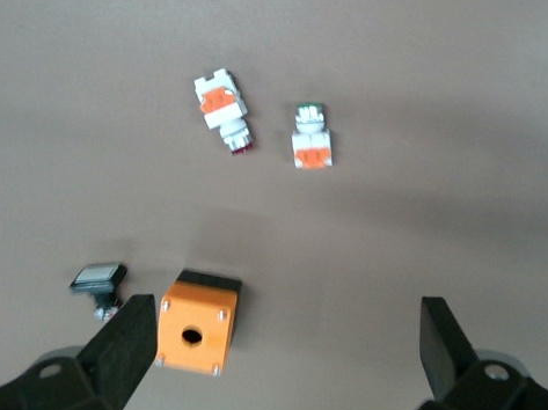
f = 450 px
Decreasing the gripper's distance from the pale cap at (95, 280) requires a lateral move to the left.
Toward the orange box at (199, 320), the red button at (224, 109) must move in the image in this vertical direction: down.
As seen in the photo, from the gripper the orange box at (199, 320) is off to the left.
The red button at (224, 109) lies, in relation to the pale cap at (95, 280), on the right side of it in the image.
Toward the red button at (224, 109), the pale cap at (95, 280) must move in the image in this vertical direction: up.
